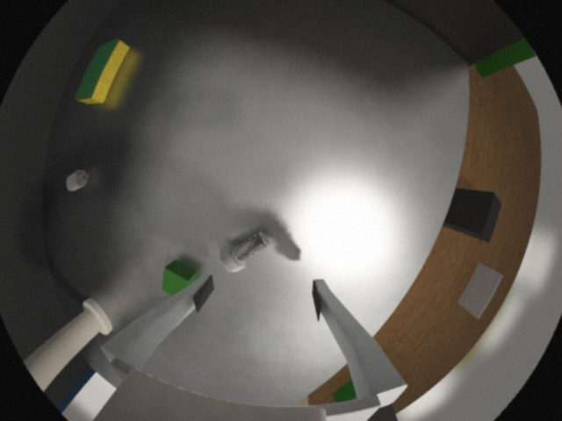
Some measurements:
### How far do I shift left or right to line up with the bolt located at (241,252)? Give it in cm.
2.0cm to the left

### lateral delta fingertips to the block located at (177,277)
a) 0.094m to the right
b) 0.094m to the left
b

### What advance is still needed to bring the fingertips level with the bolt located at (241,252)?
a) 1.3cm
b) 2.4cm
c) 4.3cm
b

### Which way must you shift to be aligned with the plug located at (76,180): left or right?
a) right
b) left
b

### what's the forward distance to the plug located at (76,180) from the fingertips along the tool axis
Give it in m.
0.017m

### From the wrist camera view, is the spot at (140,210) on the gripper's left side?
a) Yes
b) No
a

